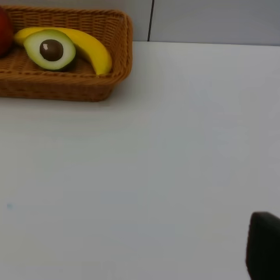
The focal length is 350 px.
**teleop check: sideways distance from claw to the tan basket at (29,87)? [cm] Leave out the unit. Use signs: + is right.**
-10.5

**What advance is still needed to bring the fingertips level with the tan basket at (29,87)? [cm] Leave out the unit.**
41.1

